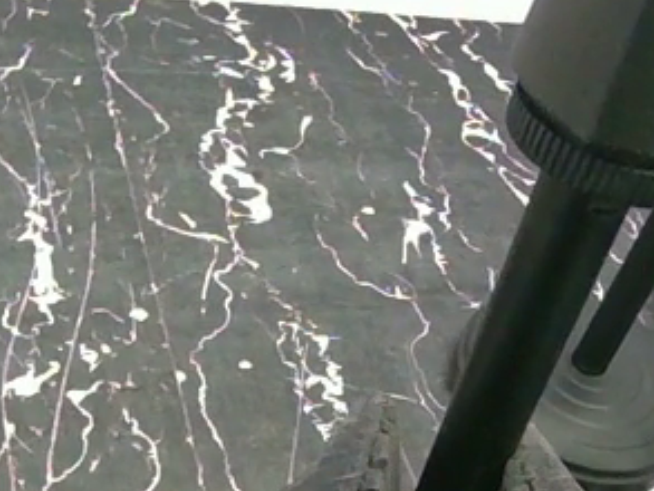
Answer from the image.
Operator: closer to camera: the point at <92, 447> or the black tripod mic pole at <541, 289>?
A. the black tripod mic pole at <541, 289>
B. the point at <92, 447>
Robot: A
Operator: Need depth of the point at <476, 85> from the camera.
A. 14.9cm
B. 61.2cm
C. 123.8cm
D. 30.2cm
Robot: B
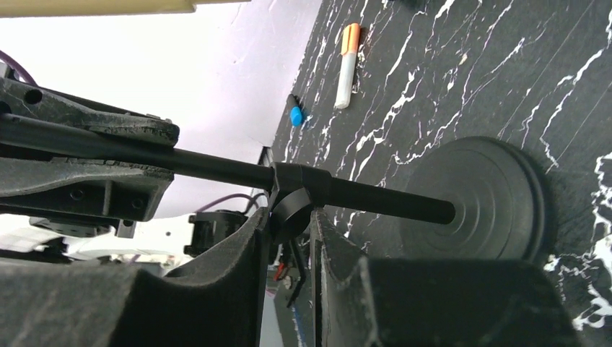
Operator: closer to camera: the point at <63, 48> or the orange-and-white marker at <347, 65>?
A. the orange-and-white marker at <347, 65>
B. the point at <63, 48>
Robot: A
Operator: Need depth of the point at <433, 98> from the camera.
A. 6.3cm
B. 27.5cm
C. 16.8cm
D. 10.3cm
Robot: B
